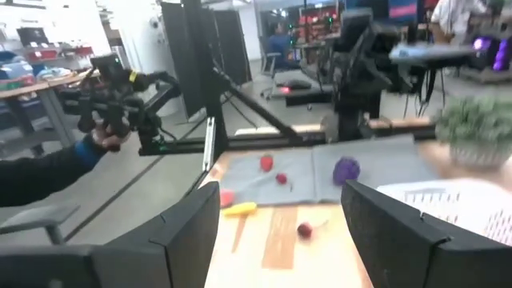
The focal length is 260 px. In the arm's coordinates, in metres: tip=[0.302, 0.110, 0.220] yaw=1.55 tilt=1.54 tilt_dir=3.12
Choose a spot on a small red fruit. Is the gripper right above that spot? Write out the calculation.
Small red fruit: pixel (305, 229)
Where the gripper would land: below the image
Offset right in the image: about 0.042 m
Offset up in the image: about 0.232 m
Image right, in the arm's axes = (cos(yaw), sin(yaw)) = (cos(1.55), sin(1.55)) = (0.021, 1.000)
Image up, in the arm's axes = (-sin(yaw), cos(yaw)) = (-1.000, 0.021)
Move = offset right * image right + offset up * image up = 0.042 * (0.021, 1.000) + 0.232 * (-1.000, 0.021) = (-0.231, 0.047) m
Target = tip + move = (0.302, 0.110) + (-0.231, 0.047) = (0.071, 0.157) m
Distance to move = sqrt((-0.231)^2 + 0.047^2) = 0.236 m
Lined up (within 0.02 m)? 0.236 >= 0.02, so no
